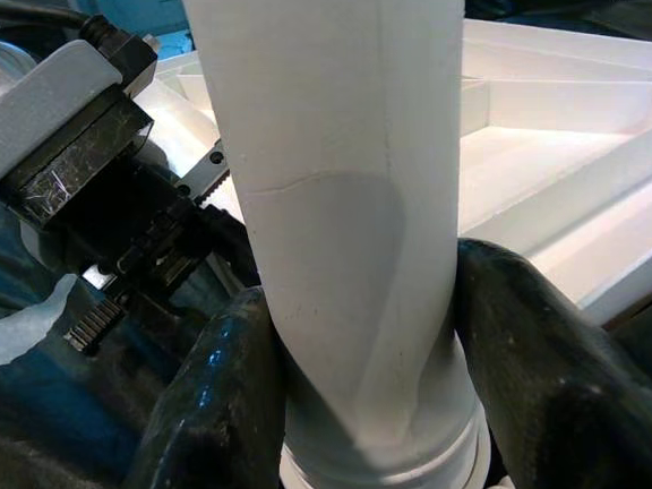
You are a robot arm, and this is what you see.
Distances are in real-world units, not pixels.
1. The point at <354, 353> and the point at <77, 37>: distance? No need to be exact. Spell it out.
twelve centimetres
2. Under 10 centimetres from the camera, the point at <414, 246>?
yes
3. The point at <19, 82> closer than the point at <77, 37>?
yes
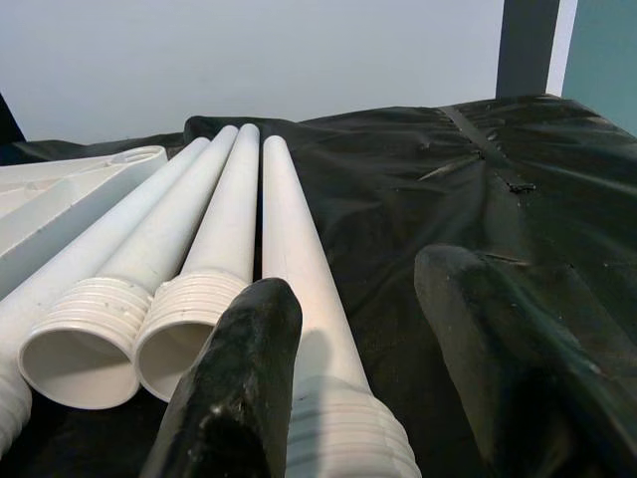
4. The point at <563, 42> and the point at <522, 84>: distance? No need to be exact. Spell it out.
seven centimetres
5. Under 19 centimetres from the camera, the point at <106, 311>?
yes
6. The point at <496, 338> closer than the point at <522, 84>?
yes
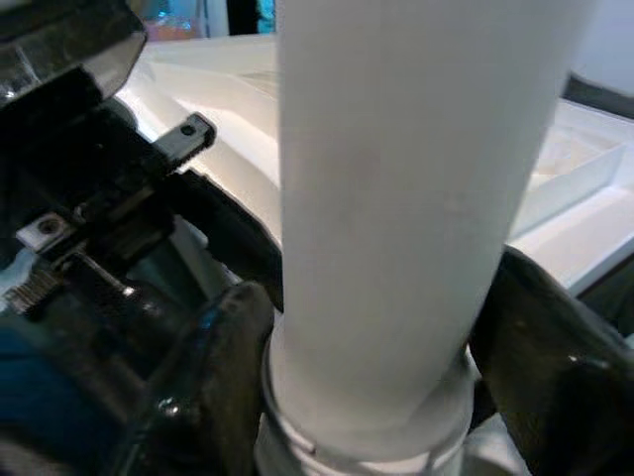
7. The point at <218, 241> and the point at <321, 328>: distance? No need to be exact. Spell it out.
nine centimetres
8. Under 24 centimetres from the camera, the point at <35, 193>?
yes
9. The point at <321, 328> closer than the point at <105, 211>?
yes
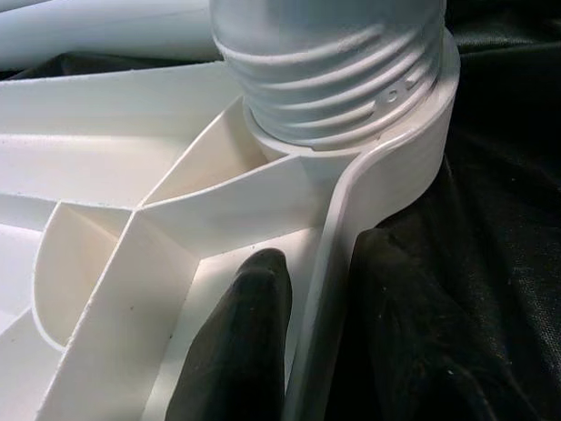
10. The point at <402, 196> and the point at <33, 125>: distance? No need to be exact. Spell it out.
twenty-three centimetres
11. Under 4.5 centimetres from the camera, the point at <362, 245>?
no
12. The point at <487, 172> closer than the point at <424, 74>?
no
